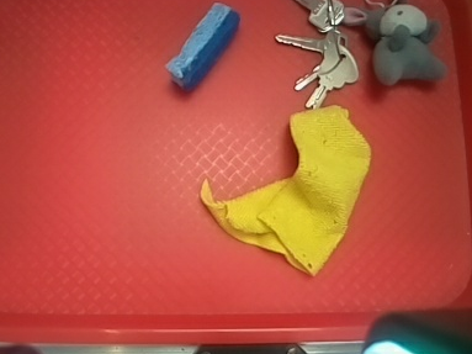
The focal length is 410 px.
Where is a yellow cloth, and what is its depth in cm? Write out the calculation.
Position in the image: (305, 191)
Edge pixels: (241, 241), (369, 146)
Size in pixels = √((369 − 241)² + (241 − 146)²) = 159 px
Actual size ≈ 10.8 cm
Depth = focal length × actual size / size in pixels = 410 × 10.8 / 159 = 27.8 cm
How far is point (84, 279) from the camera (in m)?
0.29
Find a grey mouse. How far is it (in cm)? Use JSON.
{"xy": [403, 48], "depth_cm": 27.8}
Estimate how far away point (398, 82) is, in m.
0.31
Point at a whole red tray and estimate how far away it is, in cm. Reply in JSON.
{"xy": [90, 248], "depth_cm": 29.3}
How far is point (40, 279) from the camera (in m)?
0.29
